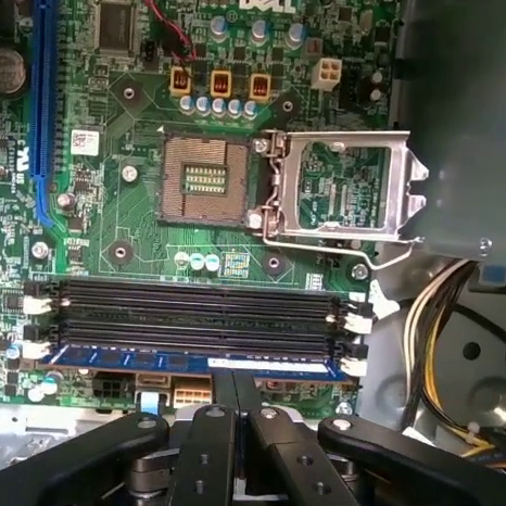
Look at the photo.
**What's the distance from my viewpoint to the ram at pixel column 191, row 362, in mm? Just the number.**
192

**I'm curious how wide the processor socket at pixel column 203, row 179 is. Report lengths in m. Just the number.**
0.040

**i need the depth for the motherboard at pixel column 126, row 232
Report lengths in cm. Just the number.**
20.7

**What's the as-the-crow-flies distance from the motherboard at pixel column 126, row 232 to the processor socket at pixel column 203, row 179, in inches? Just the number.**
1.8

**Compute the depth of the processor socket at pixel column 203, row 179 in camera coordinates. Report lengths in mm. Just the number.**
204

